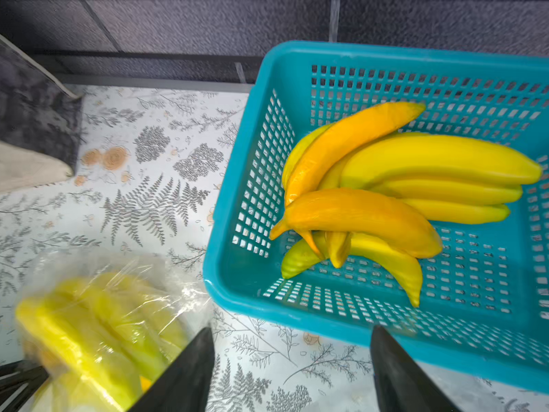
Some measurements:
On which side, left or right, of the fingers is the blue basket at x=420, y=57? Tell me briefly. Should be right.
Please tell me how far I should go up or down in the end effector's frame to center on the blue basket at x=420, y=57. Measure in centimetres. Tell me briefly. Looks like 11 cm up.
tcp to the blue basket at x=420, y=57 along the approach axis, how far
Measure in centimetres. Tell me briefly. Looks like 21 cm.
